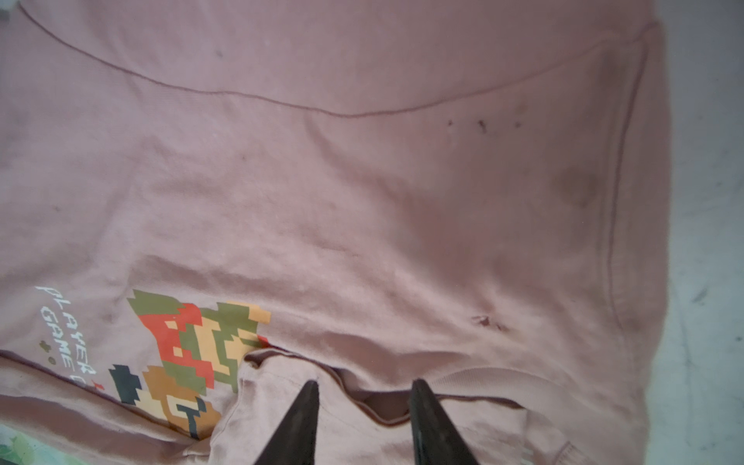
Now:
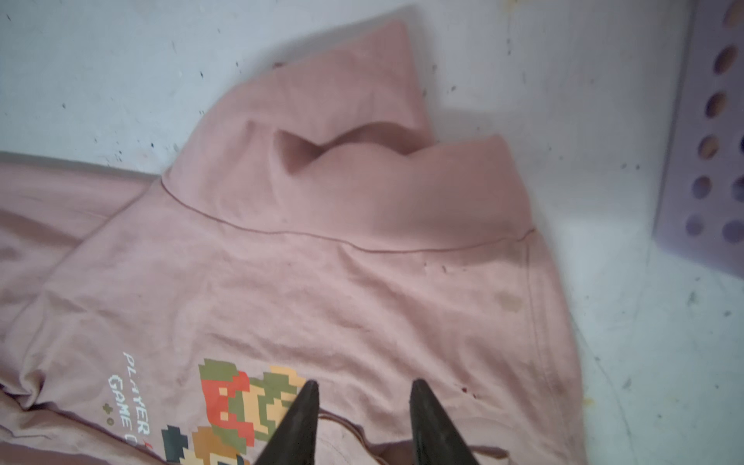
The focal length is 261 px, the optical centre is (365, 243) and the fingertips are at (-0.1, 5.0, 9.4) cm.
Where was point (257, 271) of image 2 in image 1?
[201, 170]
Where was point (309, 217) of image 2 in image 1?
[261, 64]
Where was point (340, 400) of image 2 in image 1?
[314, 342]
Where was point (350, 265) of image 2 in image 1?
[327, 151]
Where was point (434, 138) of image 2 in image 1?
out of view
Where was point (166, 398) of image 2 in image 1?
[108, 334]
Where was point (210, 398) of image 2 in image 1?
[159, 332]
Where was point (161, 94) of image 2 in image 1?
out of view
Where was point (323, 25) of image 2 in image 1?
out of view
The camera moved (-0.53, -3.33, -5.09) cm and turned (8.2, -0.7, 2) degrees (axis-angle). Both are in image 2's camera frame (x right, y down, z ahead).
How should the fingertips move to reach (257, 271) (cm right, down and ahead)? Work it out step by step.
Same point in image 1: (201, 170)
Lens distortion: small, but non-square pixels can throw off triangulation
Depth by eye ≈ 18.6 cm
Right of the camera = (x − centre x) × depth / focal length = (257 − 365) × 18.6 / 261 = -7.7 cm
Down from the camera = (y − centre y) × depth / focal length = (271 − 243) × 18.6 / 261 = 2.0 cm
From the fingertips = (right, down, depth) − fingertips = (-7.7, 2.0, 18.6) − (-0.1, 5.0, 9.4) = (-7.6, -3.0, 9.2) cm
Between the fingers? no
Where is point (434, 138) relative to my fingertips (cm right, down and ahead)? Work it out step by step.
Same point in image 1: out of view, so can't triangulate
Depth by eye ≈ 14.7 cm
Right of the camera ≈ 3.9 cm
Down from the camera ≈ -5.5 cm
From the fingertips = (right, down, depth) − fingertips = (3.9, -5.5, 14.7) − (-0.1, 5.0, 9.4) = (4.0, -10.5, 5.3) cm
Between the fingers? no
